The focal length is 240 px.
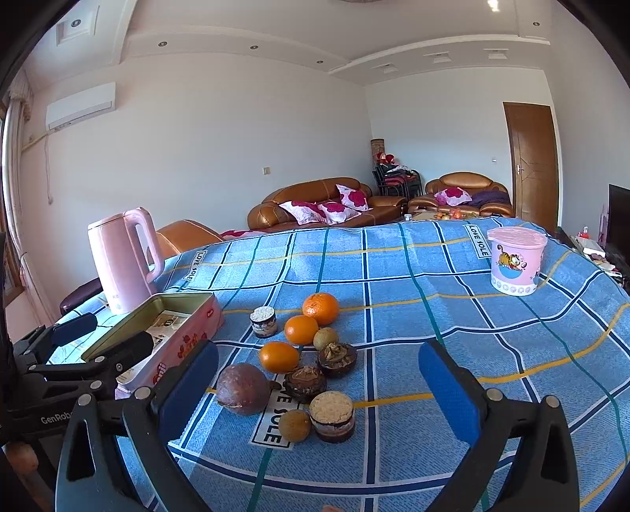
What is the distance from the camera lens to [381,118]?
3795 millimetres

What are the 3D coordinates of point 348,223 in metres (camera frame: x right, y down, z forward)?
(0.328, -0.512, 2.544)

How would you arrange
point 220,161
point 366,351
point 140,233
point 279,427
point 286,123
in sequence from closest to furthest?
1. point 279,427
2. point 366,351
3. point 140,233
4. point 220,161
5. point 286,123

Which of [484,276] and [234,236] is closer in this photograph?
[484,276]

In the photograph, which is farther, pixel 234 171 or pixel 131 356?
pixel 234 171

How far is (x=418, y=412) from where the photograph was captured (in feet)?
0.516

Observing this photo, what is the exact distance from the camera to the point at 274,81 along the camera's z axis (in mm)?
2497

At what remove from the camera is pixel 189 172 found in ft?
6.863

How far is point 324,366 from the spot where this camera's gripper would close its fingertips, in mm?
99

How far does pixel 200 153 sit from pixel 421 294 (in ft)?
8.570

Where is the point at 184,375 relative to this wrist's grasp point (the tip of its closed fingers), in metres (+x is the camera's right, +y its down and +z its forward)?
(-0.050, 0.002, -0.056)

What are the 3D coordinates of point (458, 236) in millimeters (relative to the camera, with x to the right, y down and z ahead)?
(273, -68, 410)

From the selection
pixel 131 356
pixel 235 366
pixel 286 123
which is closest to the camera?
pixel 131 356

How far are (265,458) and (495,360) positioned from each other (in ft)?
0.722

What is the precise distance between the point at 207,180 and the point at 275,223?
894mm

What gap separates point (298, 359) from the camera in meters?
0.232

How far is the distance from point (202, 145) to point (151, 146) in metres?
0.578

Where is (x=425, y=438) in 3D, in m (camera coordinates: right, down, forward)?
(0.079, 0.123, 0.133)

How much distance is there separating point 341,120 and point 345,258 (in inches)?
155.20

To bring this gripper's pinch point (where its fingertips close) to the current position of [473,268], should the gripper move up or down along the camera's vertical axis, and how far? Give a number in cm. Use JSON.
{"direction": "up", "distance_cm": 4.1}

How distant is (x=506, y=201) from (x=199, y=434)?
377.4 centimetres

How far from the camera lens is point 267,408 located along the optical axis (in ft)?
0.622

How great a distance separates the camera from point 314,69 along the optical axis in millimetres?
2875

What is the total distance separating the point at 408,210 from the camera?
3184 millimetres

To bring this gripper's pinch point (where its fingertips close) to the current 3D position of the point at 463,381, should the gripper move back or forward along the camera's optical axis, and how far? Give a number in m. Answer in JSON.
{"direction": "back", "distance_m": 0.060}

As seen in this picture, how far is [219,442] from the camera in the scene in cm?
15.1

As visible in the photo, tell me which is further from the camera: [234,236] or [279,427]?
[234,236]
